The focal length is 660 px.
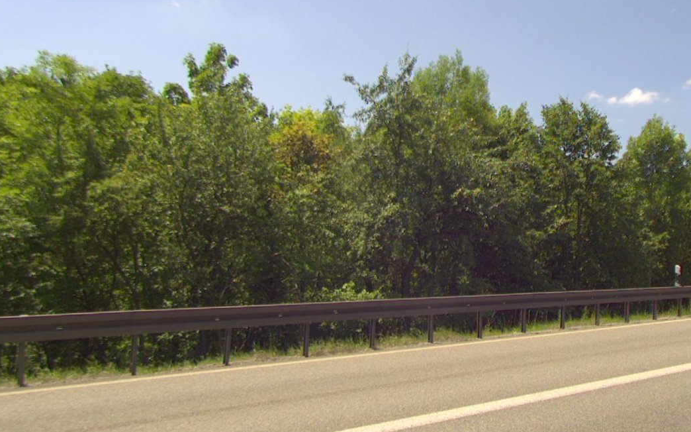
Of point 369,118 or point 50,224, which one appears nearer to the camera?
point 50,224

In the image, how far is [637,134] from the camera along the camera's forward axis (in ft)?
95.7

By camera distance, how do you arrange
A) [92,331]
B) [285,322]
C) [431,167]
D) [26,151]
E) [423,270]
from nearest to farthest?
[92,331], [285,322], [26,151], [431,167], [423,270]

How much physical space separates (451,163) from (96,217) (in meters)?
9.68

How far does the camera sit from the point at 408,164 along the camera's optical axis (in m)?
19.8

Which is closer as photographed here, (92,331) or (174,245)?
(92,331)

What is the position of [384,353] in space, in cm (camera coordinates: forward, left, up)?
(1015, -62, -205)

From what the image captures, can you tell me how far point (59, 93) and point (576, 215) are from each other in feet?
58.6

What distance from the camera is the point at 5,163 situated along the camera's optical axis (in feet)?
70.5

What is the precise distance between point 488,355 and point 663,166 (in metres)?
22.5

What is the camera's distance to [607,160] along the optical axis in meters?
27.1

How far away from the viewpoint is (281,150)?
70.0ft

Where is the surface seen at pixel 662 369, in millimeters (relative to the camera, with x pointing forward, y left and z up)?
(8357, -4291, -1987)

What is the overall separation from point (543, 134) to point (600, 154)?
2.47 m

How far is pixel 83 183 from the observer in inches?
660

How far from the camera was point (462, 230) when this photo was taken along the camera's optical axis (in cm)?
1992

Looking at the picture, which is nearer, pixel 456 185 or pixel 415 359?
pixel 415 359

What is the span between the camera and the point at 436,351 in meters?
10.3

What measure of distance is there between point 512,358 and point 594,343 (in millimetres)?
2425

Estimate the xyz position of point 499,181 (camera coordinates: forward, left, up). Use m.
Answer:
(19.10, -4.57, 0.98)

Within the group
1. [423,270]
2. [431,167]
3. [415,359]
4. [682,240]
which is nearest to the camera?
[415,359]

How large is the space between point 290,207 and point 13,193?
645 cm

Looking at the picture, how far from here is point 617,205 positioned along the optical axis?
25618 millimetres
